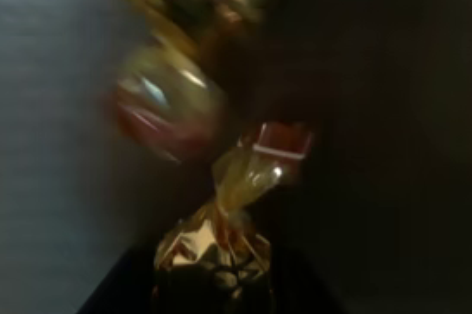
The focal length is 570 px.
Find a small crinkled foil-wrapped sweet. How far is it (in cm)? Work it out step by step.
Position in the image: (215, 297)
Edges: (165, 236), (270, 257)
Apparent span = √((270 - 165)² + (257 - 236)²) = 107 px
True span ≈ 1.6 cm
Distance = focal length × true span / apparent span = 570 × 1.6 / 107 = 8.5 cm
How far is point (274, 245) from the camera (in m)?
0.10
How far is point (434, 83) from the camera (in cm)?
8.7
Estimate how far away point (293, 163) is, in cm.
7.9
